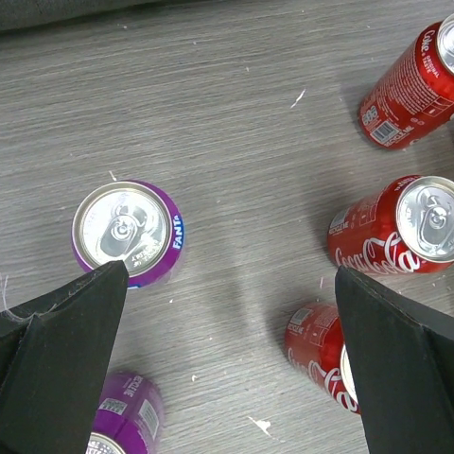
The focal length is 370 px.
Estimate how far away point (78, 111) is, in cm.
32.6
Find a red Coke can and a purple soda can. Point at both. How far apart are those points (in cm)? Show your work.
Red Coke can: pixel (314, 340), depth ≈ 23.4 cm
Purple soda can: pixel (127, 221), depth ≈ 20.3 cm
Gap across the image ≈ 13.3 cm
Depth gap = 23.4 − 20.3 = 3.1 cm
Distance = √(gap across the image² + depth gap²) = √(13.3² + 3.1²) = 13.7 cm
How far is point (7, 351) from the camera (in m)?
0.072
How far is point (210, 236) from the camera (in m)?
0.322
